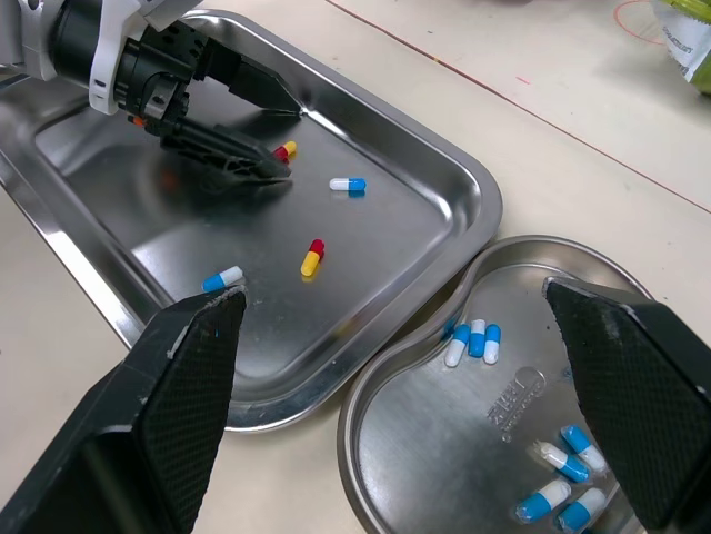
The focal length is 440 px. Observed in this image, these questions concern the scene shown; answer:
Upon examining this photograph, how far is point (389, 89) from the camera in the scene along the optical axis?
0.328 meters

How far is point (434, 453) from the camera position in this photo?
18.5 centimetres

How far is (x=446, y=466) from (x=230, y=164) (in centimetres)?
19.8

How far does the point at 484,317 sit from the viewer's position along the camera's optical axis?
0.720 feet

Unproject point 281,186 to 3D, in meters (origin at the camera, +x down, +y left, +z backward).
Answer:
(-0.051, 0.048, -0.274)

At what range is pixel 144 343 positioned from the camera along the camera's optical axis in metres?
0.070

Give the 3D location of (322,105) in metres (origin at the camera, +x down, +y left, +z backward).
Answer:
(-0.116, 0.025, -0.310)

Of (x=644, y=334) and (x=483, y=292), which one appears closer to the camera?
(x=644, y=334)

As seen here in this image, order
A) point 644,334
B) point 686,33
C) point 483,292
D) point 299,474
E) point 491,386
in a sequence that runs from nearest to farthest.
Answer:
1. point 644,334
2. point 299,474
3. point 491,386
4. point 483,292
5. point 686,33

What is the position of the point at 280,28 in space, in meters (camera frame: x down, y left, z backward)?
(-0.207, 0.066, -0.373)

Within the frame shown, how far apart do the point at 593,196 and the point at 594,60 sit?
6.59 inches

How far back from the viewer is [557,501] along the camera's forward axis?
174mm

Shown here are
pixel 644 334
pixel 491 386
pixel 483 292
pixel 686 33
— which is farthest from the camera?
pixel 686 33

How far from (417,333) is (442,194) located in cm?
10.5

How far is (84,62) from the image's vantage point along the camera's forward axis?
22.4 centimetres

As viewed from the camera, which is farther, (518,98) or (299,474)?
(518,98)

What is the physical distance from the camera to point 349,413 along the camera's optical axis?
17.6cm

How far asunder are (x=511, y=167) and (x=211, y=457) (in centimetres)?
26.4

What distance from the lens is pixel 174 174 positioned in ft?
0.905

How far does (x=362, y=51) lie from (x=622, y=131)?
0.688 ft

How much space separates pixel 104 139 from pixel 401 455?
275 mm

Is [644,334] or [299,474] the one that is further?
[299,474]

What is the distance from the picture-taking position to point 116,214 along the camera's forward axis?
0.836 feet
